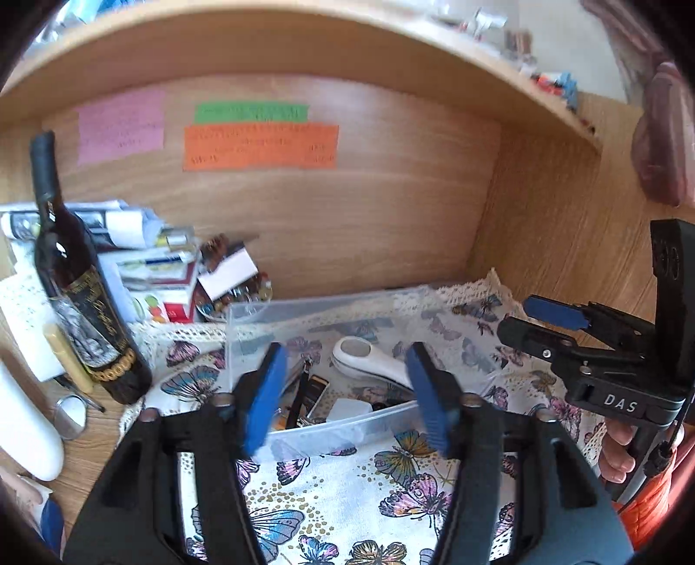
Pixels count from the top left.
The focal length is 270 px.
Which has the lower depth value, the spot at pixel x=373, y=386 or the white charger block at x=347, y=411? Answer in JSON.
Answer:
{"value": "white charger block at x=347, y=411"}
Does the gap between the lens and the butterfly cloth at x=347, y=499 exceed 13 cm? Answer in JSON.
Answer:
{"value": true}
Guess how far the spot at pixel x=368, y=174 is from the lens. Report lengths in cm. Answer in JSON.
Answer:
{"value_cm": 37.2}
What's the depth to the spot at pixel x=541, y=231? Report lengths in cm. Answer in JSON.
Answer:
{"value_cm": 35.2}
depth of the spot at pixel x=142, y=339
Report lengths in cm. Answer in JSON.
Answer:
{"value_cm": 24.2}
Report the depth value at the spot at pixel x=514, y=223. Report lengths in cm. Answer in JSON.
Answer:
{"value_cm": 40.7}
